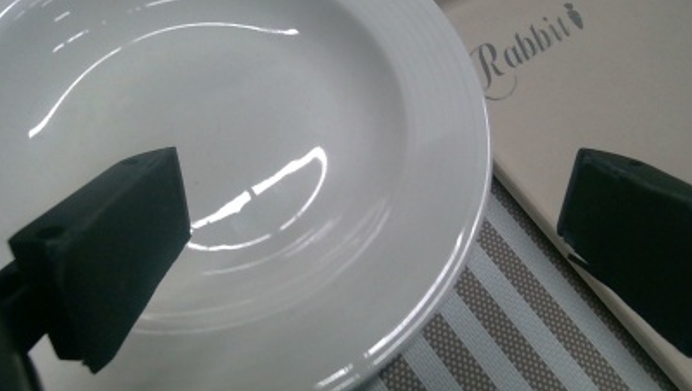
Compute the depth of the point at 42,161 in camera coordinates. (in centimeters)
Somewhere near 13.9 centimeters.
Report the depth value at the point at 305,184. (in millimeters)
It's about 156 millimeters away.
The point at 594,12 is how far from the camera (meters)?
That's 0.223 meters.
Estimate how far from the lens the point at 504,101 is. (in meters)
0.194 meters from the camera.
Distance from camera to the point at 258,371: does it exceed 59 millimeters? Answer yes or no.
Yes
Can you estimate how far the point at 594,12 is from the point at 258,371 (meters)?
Estimated: 0.264 meters.
